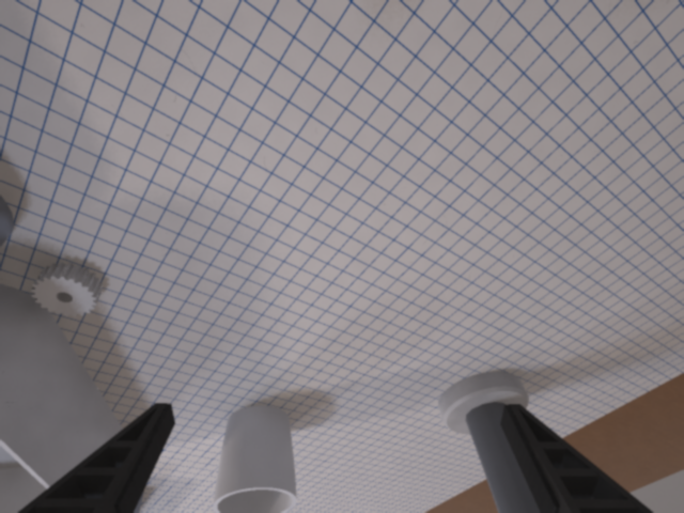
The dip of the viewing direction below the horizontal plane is 49°.
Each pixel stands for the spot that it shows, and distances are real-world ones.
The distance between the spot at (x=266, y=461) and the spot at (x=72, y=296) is 20.7 cm.
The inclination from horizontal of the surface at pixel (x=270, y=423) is 84°.
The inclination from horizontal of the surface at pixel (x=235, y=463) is 87°.
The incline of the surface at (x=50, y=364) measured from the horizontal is 90°.
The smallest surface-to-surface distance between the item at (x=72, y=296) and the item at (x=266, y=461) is 17.6 cm.
